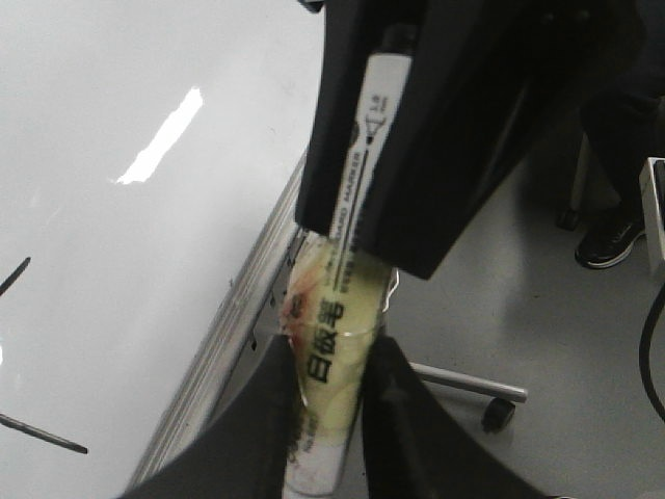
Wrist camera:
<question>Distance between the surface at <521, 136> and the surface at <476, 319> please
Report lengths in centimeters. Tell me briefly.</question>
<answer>Estimated: 107.6 cm.</answer>
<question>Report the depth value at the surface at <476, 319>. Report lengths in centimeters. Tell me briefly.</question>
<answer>112.3 cm, roughly.</answer>
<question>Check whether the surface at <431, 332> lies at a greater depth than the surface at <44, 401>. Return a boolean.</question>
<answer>True</answer>
